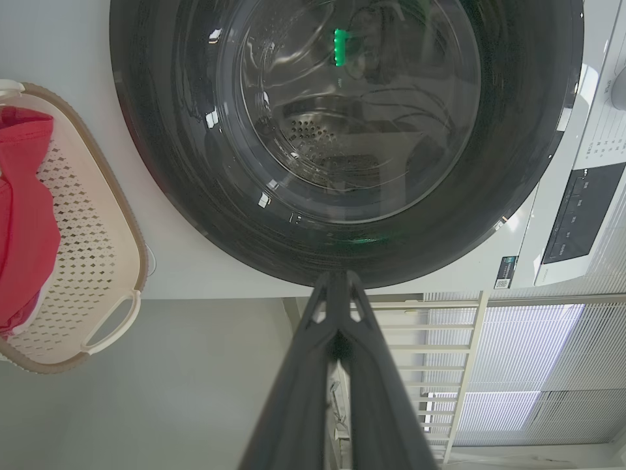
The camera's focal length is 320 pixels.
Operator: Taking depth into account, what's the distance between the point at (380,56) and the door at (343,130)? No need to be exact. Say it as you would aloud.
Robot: nine centimetres
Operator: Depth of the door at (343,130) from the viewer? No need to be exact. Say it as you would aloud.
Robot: forty centimetres
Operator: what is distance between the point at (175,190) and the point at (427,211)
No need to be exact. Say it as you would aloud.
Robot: thirty-one centimetres
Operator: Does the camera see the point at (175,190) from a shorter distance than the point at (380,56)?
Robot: no
